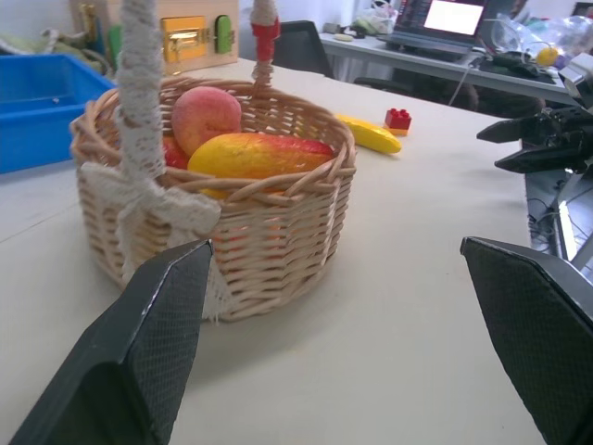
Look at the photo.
> how far away is the spot at (162, 217) from the camera in this shot
About 17.9 centimetres
> checking depth order, the spot at (536, 416) or the spot at (166, 233) nearer the camera?
The spot at (536, 416)
> Distance of the spot at (215, 194) relative to the spot at (134, 303)?
About 12.2 centimetres
> Find which of the spot at (134, 303) and the spot at (215, 194) lies farther from the camera.
The spot at (215, 194)
> Please report the distance between the lens and the spot at (207, 81).
About 32.4 centimetres
